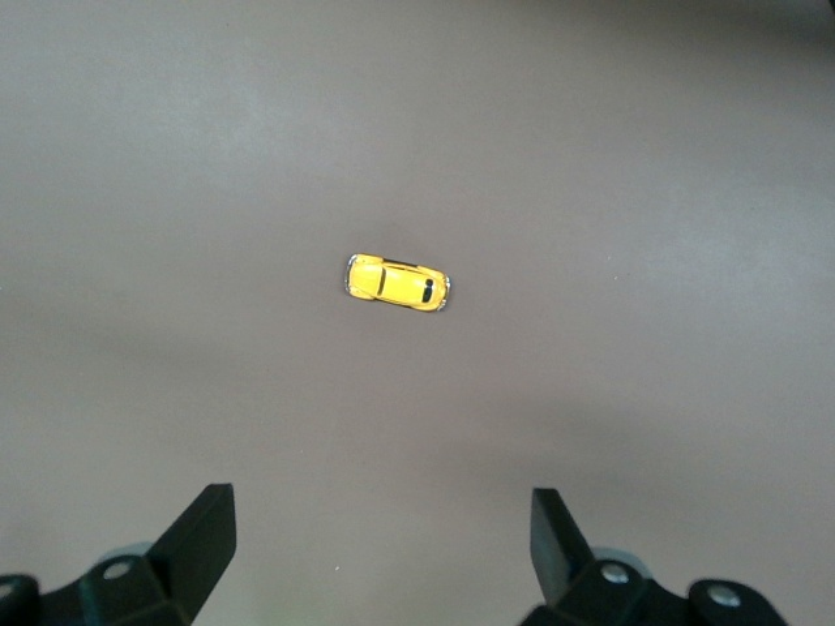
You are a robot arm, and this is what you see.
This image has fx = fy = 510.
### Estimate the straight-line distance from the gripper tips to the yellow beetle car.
roughly 384 millimetres

